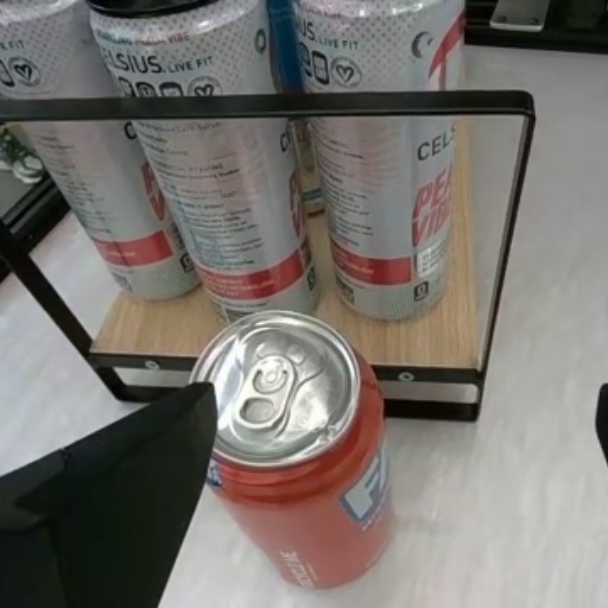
1. To push the red can at (298, 480) toward the silver can at (31, 36), which side of the red can at (298, 480) does my hand go on, left or right, from the camera's view?
right
2. If every pixel's x is replaced by the image width minus x, which side of the red can at (298, 480) does the silver can at (31, 36) land on, left or right?
right
